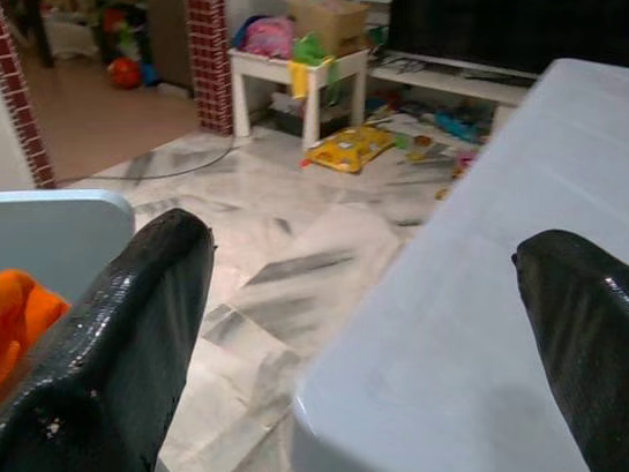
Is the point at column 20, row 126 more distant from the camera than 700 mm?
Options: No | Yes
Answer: Yes
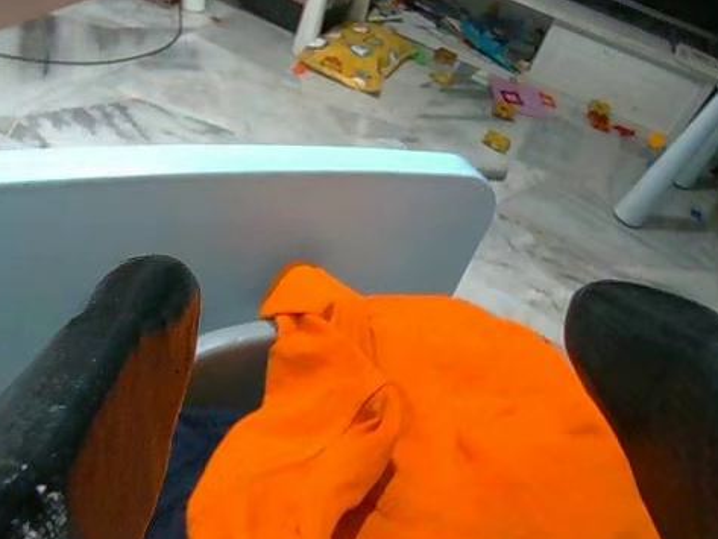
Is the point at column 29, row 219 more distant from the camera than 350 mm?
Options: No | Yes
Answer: No
